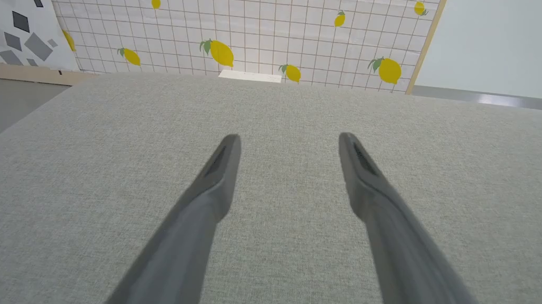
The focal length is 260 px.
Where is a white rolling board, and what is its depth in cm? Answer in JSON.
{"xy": [524, 44], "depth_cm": 96.8}
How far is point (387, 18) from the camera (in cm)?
79.5
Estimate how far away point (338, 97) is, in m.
0.388
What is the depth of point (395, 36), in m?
0.823
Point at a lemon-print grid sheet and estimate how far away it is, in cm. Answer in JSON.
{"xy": [309, 12], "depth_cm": 80.5}
